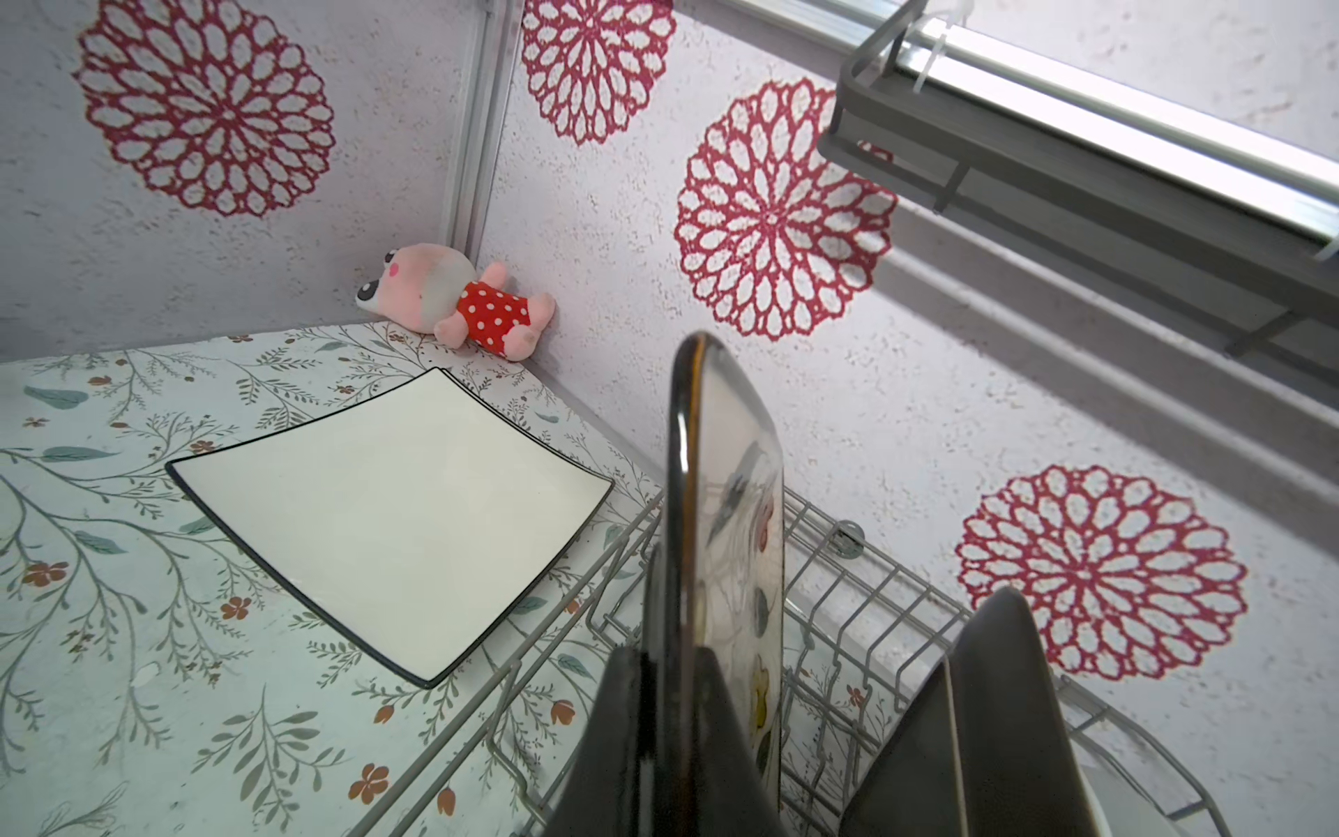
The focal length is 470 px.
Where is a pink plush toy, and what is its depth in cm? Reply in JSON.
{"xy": [429, 294], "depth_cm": 52.1}
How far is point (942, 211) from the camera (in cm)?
27.9
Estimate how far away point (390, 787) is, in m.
0.243
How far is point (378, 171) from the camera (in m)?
0.533
